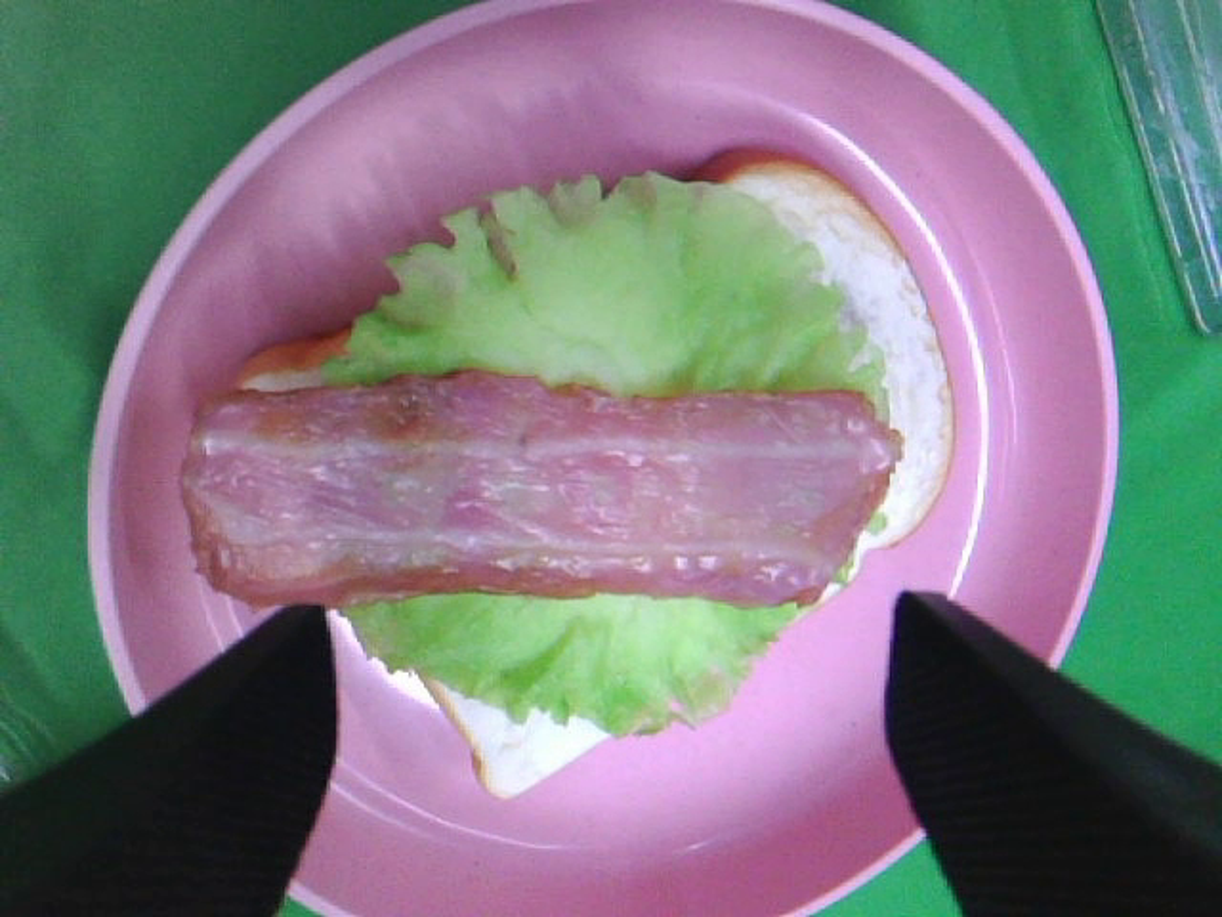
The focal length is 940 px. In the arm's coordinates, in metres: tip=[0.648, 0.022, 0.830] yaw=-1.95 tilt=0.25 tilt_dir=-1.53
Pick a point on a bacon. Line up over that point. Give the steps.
Bacon: at (464, 482)
Spot straight below the gripper: (526, 495)
Gap right in the image ≈ -0.011 m
Gap up in the image ≈ 0.004 m
Image right, in the arm's axes = (cos(yaw), sin(yaw)) = (cos(-1.95), sin(-1.95)) = (-0.370, -0.929)
Image up, in the arm's axes = (-sin(yaw), cos(yaw)) = (0.929, -0.370)
Move = gap right · image right + gap up · image up = -0.011 · (-0.370, -0.929) + 0.004 · (0.929, -0.370) = (0.008, 0.009) m
Target = tip + move = (0.648, 0.022) + (0.008, 0.009) = (0.656, 0.031) m
Length of the move = √(0.008² + 0.009²) = 0.012 m
Lined up before moving (within 0.02 m)? 0.012 < 0.02, so yes
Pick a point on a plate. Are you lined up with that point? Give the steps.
Plate: at (766, 810)
Spot straight below the gripper: (526, 495)
Gap right in the image ≈ 0.063 m
Gap up in the image ≈ -0.092 m
Image right, in the arm's axes = (cos(yaw), sin(yaw)) = (cos(-1.95), sin(-1.95)) = (-0.370, -0.929)
Image up, in the arm's axes = (-sin(yaw), cos(yaw)) = (0.929, -0.370)
Move = gap right · image right + gap up · image up = 0.063 · (-0.370, -0.929) + (-0.092) · (0.929, -0.370) = (-0.109, -0.024) m
Target = tip + move = (0.648, 0.022) + (-0.109, -0.024) = (0.539, -0.002) m
Length of the move = √((-0.109)² + (-0.024)²) = 0.112 m
Lined up (within 0.02 m)? 0.112 ≥ 0.02, so no
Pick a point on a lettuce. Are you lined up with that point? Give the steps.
Lettuce: at (663, 285)
Spot straight below the gripper: (526, 495)
Gap right in the image ≈ 0.028 m
Gap up in the image ≈ 0.039 m
Image right, in the arm's axes = (cos(yaw), sin(yaw)) = (cos(-1.95), sin(-1.95)) = (-0.370, -0.929)
Image up, in the arm's axes = (-sin(yaw), cos(yaw)) = (0.929, -0.370)
Move = gap right · image right + gap up · image up = 0.028 · (-0.370, -0.929) + 0.039 · (0.929, -0.370) = (0.026, -0.040) m
Target = tip + move = (0.648, 0.022) + (0.026, -0.040) = (0.674, -0.018) m
Length of the move = √(0.026² + (-0.040)²) = 0.048 m
Lined up (within 0.02 m)? 0.048 ≥ 0.02, so no
